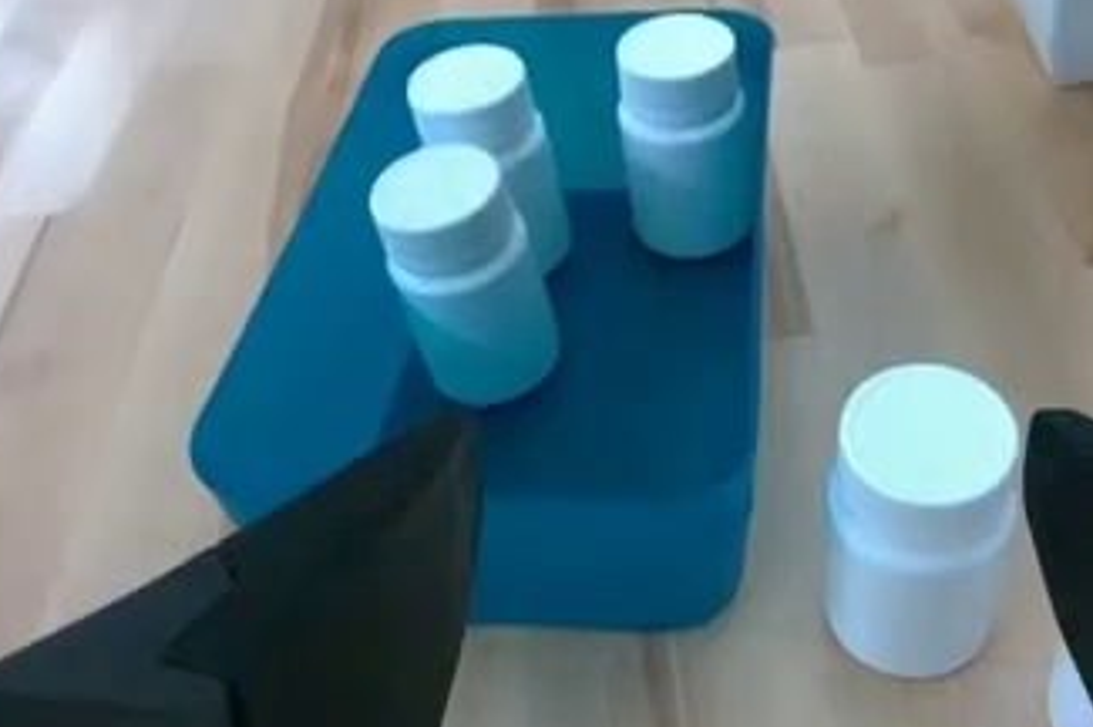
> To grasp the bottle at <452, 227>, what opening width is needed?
3.7 centimetres
